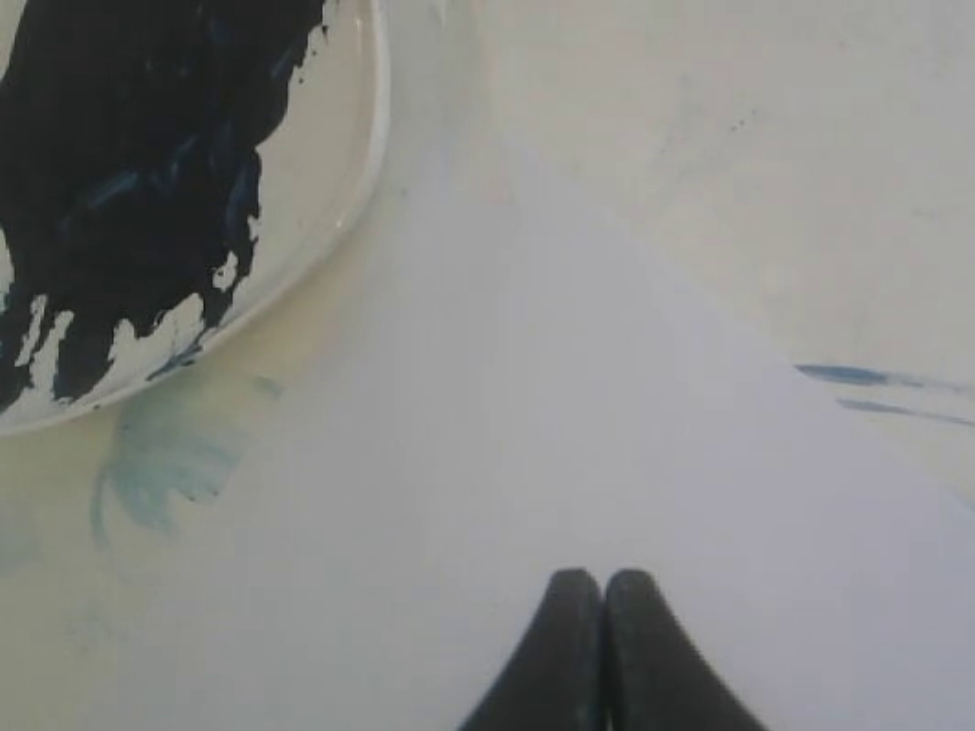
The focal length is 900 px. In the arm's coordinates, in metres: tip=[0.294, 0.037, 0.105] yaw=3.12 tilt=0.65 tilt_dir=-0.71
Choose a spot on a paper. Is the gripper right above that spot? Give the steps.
Paper: at (552, 422)
Where the gripper would land: (793, 568)
Gap right in the picture ≈ -0.064 m
Gap up in the picture ≈ 0.032 m
Picture right, in the arm's axes = (cos(yaw), sin(yaw)) = (cos(3.12), sin(3.12)) = (-1.000, 0.022)
Picture up, in the arm's axes = (-sin(yaw), cos(yaw)) = (-0.022, -1.000)
Move = gap right × picture right + gap up × picture up = -0.064 × (-1.000, 0.022) + 0.032 × (-0.022, -1.000) = (0.063, -0.033) m
Goal = tip + move = (0.294, 0.037) + (0.063, -0.033) = (0.357, 0.004) m
Distance to move = √(0.063² + (-0.033)²) = 0.071 m
Lined up (within 0.02 m)? 0.071 ≥ 0.02, so no
